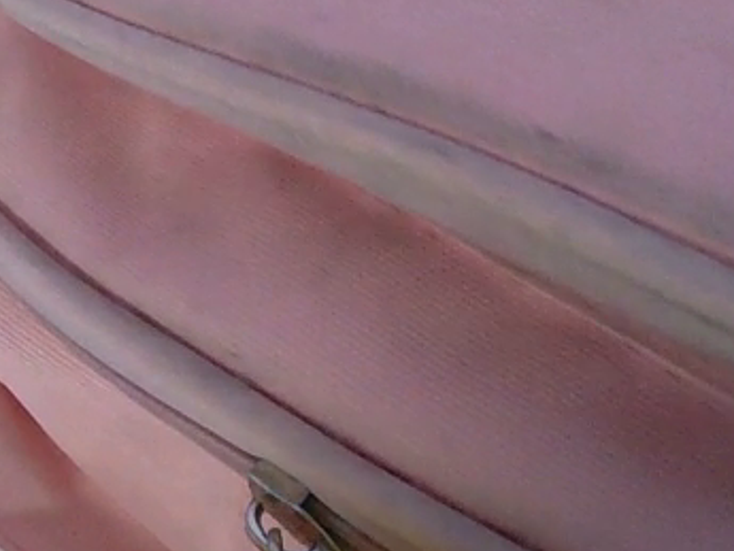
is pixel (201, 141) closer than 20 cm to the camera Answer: yes
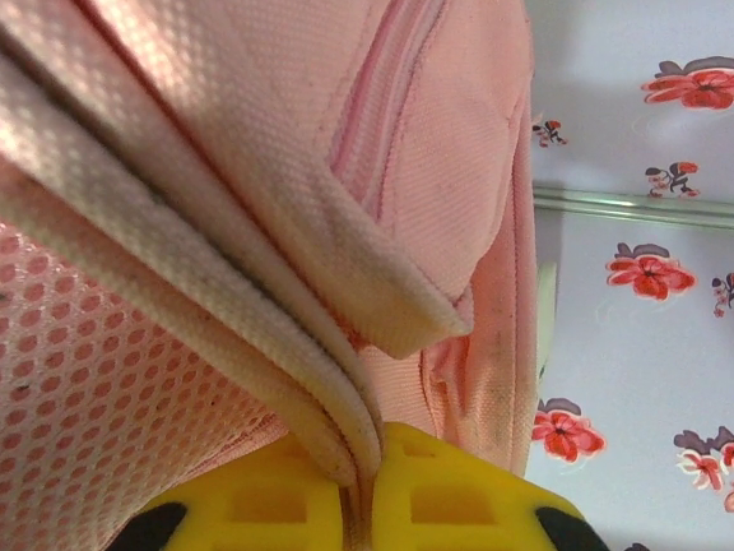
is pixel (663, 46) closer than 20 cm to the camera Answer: no
